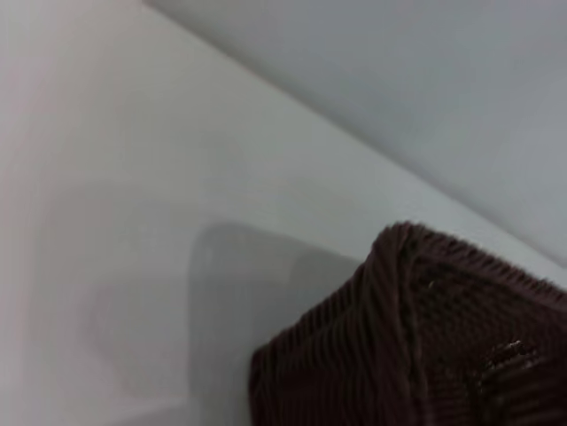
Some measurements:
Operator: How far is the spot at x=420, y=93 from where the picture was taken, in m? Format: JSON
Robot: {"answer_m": 0.436}
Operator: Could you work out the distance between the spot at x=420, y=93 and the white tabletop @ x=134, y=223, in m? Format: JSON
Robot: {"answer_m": 0.270}
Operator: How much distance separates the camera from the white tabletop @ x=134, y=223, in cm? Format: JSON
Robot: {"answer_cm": 26.9}
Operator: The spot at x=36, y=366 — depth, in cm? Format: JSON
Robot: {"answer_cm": 21.1}
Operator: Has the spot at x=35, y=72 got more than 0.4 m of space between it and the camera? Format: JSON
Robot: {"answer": false}
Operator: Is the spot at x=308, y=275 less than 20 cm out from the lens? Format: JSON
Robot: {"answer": false}
